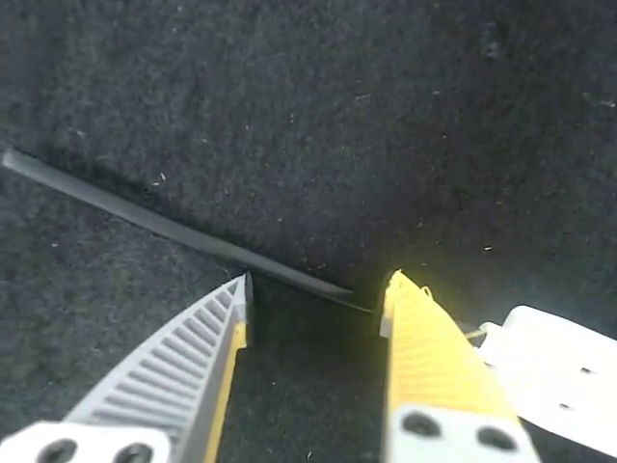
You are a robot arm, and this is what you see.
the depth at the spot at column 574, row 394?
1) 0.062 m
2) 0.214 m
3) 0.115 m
3) 0.115 m
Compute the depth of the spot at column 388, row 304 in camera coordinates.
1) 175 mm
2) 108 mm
2) 108 mm
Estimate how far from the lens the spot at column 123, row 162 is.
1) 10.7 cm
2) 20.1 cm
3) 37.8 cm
1) 10.7 cm
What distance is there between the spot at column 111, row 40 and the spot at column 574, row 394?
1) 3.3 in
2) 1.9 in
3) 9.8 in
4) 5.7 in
4) 5.7 in
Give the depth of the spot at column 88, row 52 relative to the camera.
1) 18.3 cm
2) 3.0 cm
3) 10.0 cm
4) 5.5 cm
3) 10.0 cm
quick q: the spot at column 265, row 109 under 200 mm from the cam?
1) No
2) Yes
2) Yes
